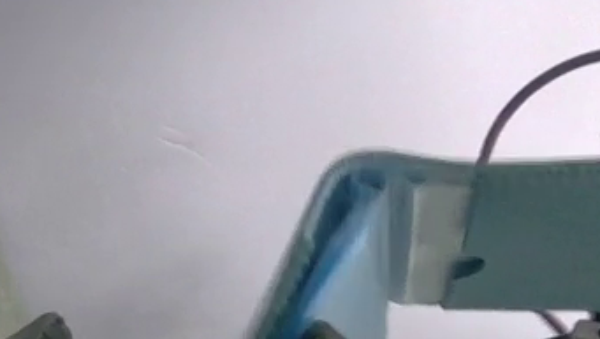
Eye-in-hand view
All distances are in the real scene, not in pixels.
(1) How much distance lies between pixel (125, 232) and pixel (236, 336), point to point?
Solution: About 6.5 in.
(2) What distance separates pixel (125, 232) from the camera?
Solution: About 31.1 in.
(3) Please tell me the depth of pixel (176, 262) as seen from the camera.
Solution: About 31.4 in.
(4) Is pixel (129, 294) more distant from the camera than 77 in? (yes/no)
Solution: No.
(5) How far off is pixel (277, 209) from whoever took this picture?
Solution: About 31.7 in.
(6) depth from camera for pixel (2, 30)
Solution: About 30.1 in.
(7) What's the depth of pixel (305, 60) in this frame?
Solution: About 31.6 in.
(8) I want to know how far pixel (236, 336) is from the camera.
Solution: About 31.9 in.
